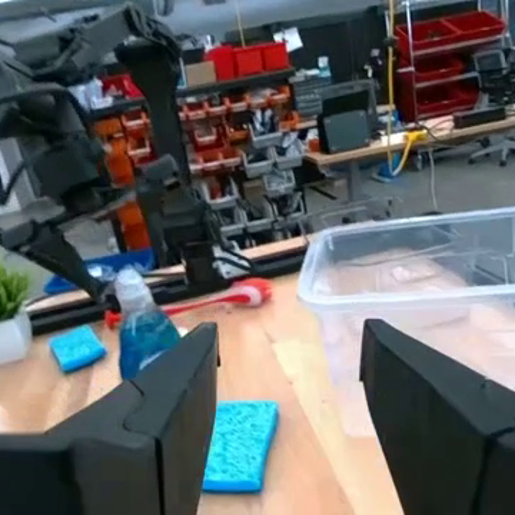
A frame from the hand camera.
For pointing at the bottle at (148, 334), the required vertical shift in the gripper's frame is down.
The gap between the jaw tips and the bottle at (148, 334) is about 35 cm.
